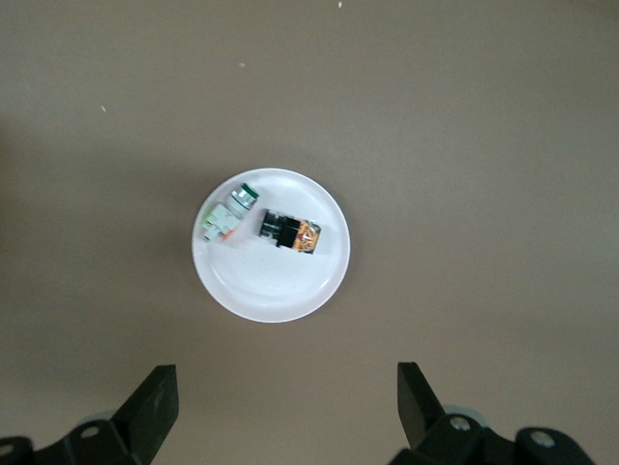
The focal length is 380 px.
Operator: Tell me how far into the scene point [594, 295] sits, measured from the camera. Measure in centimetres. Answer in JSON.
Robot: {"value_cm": 47.9}
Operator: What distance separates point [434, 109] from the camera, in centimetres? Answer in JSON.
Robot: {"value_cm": 43.9}
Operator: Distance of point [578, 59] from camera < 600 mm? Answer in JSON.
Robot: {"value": true}
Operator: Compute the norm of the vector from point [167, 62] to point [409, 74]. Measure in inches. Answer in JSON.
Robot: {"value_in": 10.9}
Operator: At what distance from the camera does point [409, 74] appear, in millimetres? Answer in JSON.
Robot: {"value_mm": 433}
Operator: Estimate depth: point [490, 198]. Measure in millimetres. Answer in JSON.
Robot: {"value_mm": 457}
